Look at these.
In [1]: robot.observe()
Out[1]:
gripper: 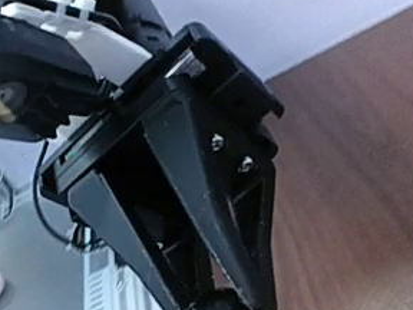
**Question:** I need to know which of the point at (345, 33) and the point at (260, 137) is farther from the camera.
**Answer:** the point at (345, 33)

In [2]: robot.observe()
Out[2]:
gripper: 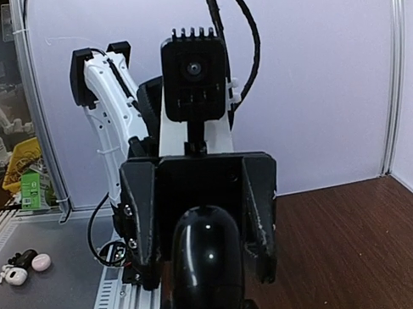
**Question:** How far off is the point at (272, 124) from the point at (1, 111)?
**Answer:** approximately 1.141m

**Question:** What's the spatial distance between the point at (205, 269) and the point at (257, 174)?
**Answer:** approximately 0.095m

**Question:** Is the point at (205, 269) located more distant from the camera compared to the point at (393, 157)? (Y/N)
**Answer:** N

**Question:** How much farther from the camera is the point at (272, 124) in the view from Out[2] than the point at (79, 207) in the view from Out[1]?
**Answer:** 0.557m

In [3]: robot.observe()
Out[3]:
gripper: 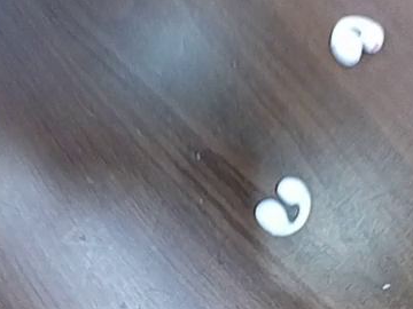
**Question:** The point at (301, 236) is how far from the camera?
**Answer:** approximately 0.184m

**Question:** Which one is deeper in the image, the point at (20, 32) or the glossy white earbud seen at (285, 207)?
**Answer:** the point at (20, 32)

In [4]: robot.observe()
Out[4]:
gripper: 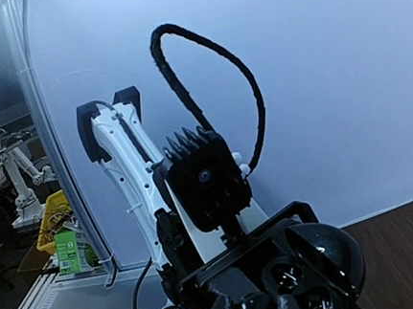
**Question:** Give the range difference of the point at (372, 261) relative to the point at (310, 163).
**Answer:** approximately -0.159m

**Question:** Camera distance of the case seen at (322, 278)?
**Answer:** approximately 0.125m

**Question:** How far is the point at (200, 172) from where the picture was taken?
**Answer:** approximately 0.165m

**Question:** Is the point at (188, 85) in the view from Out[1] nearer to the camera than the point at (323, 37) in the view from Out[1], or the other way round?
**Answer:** the point at (188, 85) in the view from Out[1]

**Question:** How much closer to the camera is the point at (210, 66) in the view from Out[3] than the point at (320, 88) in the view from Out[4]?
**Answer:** 0.423m

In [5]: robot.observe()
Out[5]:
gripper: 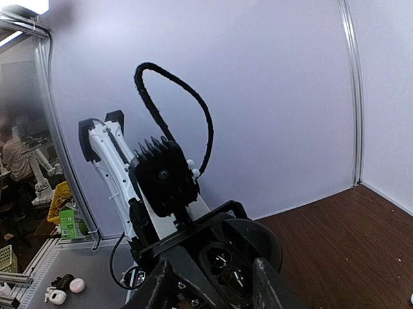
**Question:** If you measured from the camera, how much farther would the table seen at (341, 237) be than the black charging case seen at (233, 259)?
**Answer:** approximately 0.362m

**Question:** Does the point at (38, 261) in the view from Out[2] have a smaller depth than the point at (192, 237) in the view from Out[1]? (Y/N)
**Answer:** N

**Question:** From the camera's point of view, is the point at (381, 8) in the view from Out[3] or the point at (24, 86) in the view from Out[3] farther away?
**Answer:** the point at (24, 86) in the view from Out[3]

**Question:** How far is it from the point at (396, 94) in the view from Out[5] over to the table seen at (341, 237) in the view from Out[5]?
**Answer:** approximately 0.463m

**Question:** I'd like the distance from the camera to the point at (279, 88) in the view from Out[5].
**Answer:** approximately 0.630m

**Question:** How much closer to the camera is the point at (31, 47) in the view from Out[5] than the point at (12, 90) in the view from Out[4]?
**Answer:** 0.225m

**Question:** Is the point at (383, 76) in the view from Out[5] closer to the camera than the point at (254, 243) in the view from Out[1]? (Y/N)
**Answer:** N

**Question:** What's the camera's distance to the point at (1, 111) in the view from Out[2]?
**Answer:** approximately 1.058m

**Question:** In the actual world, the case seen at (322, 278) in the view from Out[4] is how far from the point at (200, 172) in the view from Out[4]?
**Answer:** approximately 0.079m

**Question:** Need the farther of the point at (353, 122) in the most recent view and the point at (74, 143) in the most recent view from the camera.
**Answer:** the point at (353, 122) in the most recent view

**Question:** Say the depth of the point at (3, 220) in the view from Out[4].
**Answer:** approximately 3.131m

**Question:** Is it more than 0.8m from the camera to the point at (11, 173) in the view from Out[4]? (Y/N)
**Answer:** Y

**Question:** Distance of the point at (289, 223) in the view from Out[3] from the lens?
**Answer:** approximately 0.180m

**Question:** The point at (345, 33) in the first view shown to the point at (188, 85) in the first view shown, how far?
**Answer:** approximately 0.690m

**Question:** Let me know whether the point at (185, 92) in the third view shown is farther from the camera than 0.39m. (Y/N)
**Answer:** N

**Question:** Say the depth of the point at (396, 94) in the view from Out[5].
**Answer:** approximately 0.485m

